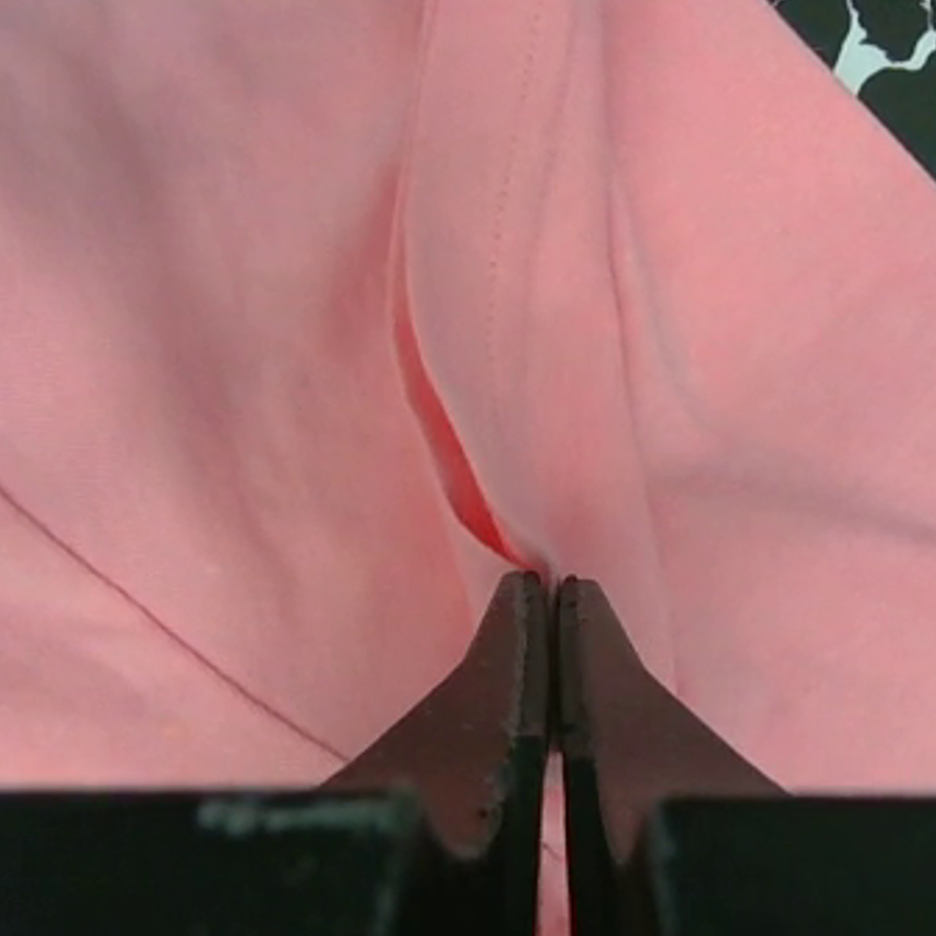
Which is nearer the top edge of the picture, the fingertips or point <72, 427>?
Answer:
Point <72, 427>
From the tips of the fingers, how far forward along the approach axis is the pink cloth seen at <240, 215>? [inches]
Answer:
Roughly 2.6 in
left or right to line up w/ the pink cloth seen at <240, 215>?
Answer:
Left
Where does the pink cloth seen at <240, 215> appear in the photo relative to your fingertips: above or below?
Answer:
Above
